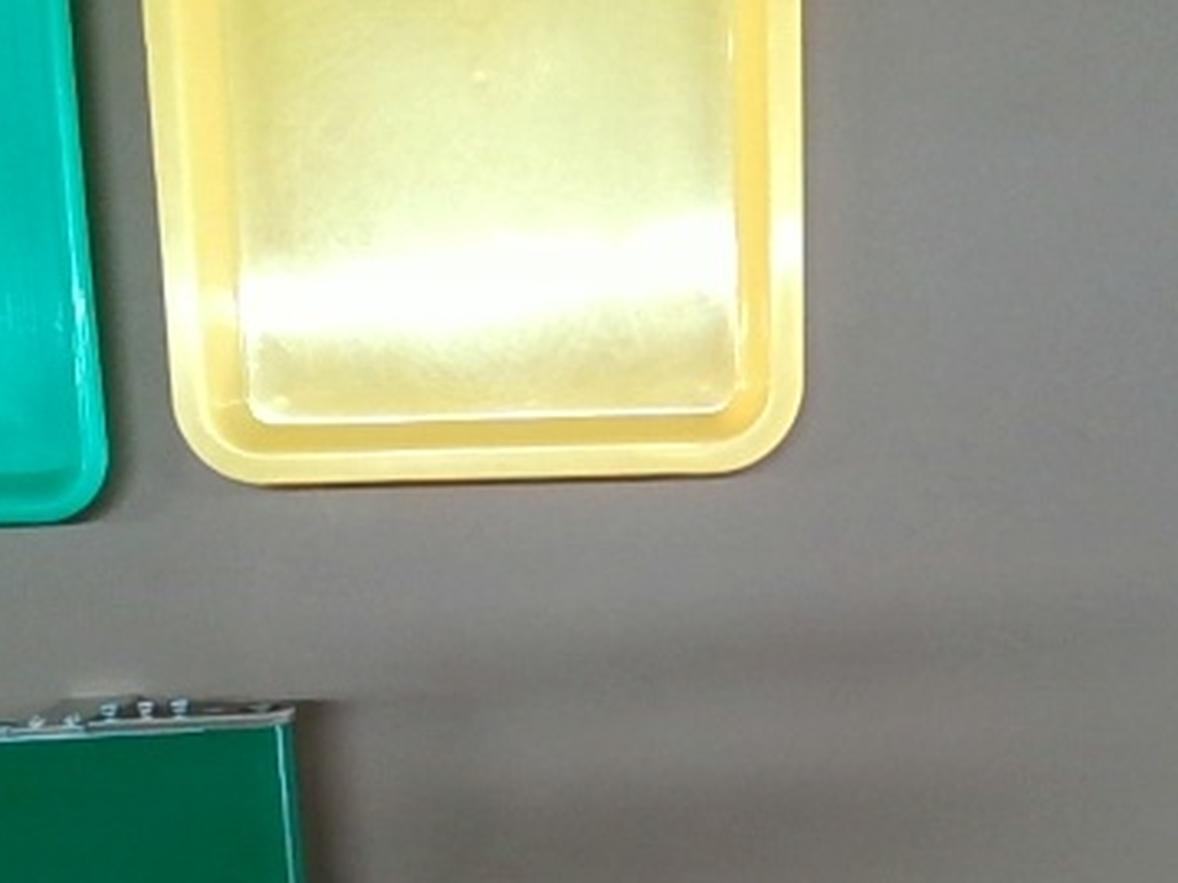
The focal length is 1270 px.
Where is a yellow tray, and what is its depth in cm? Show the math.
Location: (477, 83)
Edge pixels: (158, 161), (798, 156)
Size in pixels = √((798 − 158)² + (161 − 156)²) = 640 px
Actual size ≈ 26.1 cm
Depth = focal length × actual size ÷ size in pixels = 1270 × 26.1 ÷ 640 = 51.8 cm
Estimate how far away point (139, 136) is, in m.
0.540
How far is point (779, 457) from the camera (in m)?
0.559
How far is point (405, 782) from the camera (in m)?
0.584
